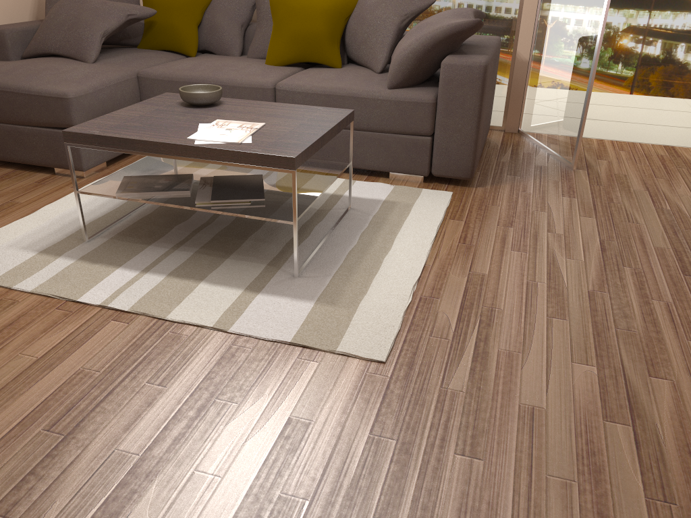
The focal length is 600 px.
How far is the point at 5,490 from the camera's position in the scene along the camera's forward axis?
5.25ft

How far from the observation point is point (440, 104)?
3.51 m

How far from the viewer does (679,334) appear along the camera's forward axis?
2323 mm

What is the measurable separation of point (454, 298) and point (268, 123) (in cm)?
119

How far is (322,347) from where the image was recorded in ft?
7.18

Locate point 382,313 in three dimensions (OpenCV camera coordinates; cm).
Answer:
(15, 22, 239)

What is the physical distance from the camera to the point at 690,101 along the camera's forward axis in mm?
6044

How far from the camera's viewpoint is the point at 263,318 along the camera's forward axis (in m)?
2.35

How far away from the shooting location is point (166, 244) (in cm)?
291

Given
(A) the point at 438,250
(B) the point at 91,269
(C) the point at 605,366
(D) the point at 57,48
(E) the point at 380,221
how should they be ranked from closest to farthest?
(C) the point at 605,366, (B) the point at 91,269, (A) the point at 438,250, (E) the point at 380,221, (D) the point at 57,48

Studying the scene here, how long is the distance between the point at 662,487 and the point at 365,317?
3.74ft

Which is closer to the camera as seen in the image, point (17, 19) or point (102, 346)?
point (102, 346)

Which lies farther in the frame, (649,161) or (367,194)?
(649,161)

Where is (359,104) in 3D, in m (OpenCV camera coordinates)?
(0.08, -0.94, 3.64)

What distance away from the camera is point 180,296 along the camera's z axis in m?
2.48

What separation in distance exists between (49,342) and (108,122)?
1120 millimetres

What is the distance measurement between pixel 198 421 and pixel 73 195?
7.04ft

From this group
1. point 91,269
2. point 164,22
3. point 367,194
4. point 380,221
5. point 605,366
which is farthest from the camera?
point 164,22

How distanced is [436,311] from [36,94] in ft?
8.91

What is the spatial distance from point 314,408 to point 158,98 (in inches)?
83.6

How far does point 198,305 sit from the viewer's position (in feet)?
7.96

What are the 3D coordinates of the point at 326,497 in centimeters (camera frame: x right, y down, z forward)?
(-5, 64, 160)

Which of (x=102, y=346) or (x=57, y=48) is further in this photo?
(x=57, y=48)
